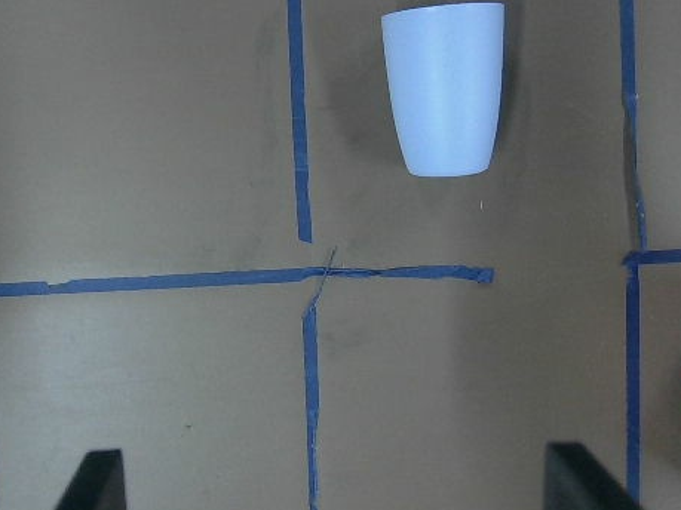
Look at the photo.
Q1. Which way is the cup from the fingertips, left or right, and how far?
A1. 8.9 centimetres right.

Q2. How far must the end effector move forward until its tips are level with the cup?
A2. 28.4 centimetres.

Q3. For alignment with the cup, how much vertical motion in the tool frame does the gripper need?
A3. 13.2 centimetres up.

